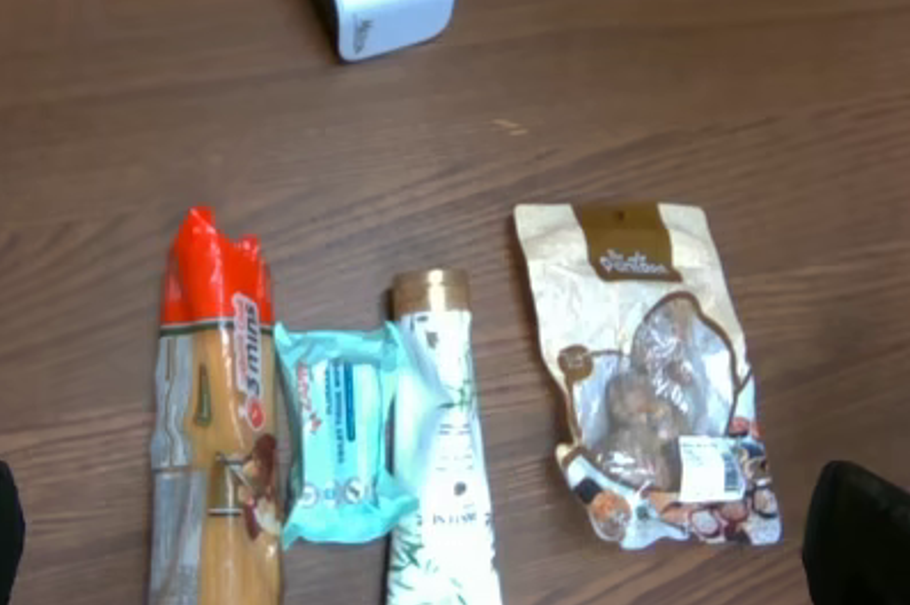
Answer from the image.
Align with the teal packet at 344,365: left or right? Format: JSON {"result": "left"}
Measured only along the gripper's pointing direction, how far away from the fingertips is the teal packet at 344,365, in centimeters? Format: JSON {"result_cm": 29.5}
